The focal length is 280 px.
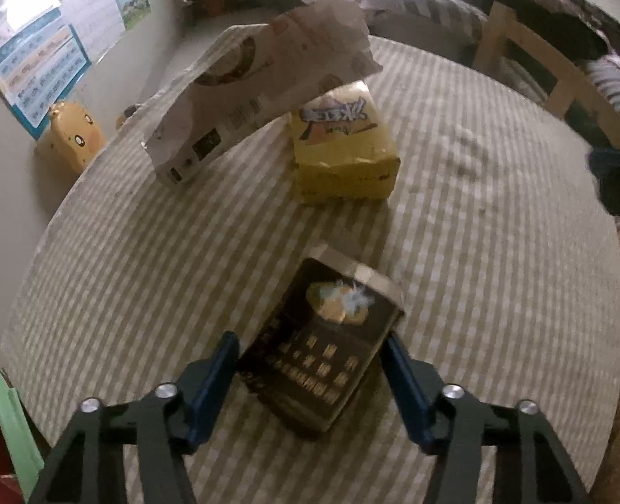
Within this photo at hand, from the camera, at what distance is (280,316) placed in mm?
112

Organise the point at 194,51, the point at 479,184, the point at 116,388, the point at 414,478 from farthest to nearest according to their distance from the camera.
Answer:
the point at 194,51, the point at 479,184, the point at 116,388, the point at 414,478

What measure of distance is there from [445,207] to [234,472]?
0.20 metres

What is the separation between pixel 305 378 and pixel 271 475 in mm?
62

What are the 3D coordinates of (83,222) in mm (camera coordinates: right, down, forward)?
(-184, -28, 169)

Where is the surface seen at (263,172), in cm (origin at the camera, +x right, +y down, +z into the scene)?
(-3.1, -5.3, 17.6)

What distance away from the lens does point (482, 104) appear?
0.721 feet

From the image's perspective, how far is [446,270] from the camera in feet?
0.48

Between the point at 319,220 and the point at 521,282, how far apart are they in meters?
0.14

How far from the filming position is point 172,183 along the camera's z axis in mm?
168

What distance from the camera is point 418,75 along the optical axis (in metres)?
0.24

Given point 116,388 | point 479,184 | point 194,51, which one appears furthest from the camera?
point 194,51

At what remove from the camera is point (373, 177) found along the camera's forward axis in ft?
0.47

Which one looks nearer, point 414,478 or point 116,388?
point 414,478

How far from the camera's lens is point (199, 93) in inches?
5.34

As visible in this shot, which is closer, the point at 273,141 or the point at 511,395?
the point at 511,395

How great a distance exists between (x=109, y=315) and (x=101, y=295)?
17 mm

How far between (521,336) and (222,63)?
0.24 meters

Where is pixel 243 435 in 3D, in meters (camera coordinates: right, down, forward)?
(-0.033, 0.089, 0.111)

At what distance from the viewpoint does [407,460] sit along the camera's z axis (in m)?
0.10

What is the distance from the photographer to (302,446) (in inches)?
4.28

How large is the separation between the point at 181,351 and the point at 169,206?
96 mm

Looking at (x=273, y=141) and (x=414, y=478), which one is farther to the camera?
(x=273, y=141)
